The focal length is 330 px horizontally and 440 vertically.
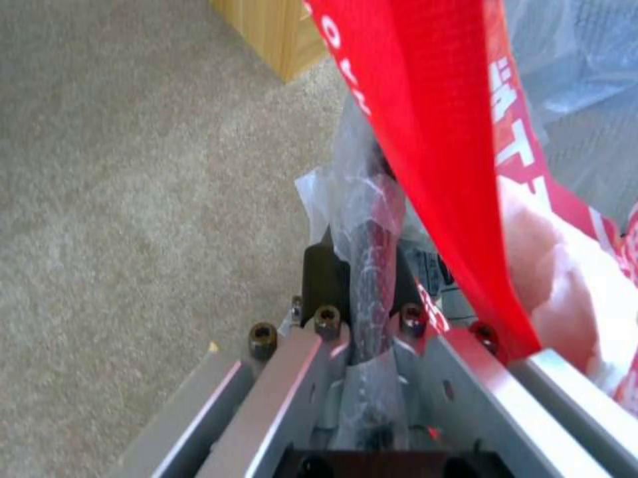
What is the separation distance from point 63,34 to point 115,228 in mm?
300

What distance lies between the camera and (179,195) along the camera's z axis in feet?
1.46

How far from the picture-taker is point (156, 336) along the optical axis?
0.37 m

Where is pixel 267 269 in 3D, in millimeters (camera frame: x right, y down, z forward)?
(-69, 28, 426)

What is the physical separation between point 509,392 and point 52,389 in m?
0.41

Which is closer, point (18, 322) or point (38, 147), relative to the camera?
point (18, 322)

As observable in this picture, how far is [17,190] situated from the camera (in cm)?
39.7

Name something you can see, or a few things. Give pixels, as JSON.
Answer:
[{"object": "red wrapper", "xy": [432, 133]}]

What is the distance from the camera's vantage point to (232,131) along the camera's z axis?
50.7 cm

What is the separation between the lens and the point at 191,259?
0.41m

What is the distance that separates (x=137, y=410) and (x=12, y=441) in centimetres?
10.6

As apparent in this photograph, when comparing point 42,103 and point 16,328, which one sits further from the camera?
point 42,103

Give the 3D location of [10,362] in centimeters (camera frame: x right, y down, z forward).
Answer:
(-31.7, 9.3, 32.7)

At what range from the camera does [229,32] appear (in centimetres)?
59.8

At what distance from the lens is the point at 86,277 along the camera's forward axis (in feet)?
1.23

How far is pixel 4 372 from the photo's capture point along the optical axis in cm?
32.2

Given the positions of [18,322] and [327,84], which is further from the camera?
[327,84]

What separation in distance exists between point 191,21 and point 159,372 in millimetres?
475
